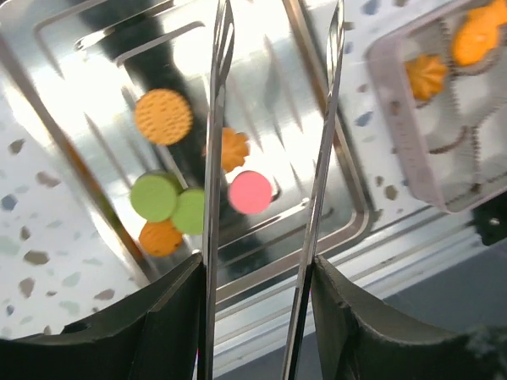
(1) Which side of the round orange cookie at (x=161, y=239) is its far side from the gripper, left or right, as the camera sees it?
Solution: Left
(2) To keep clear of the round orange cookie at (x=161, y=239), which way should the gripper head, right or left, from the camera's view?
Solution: Right
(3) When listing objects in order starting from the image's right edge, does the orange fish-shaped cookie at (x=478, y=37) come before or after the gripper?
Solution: Before
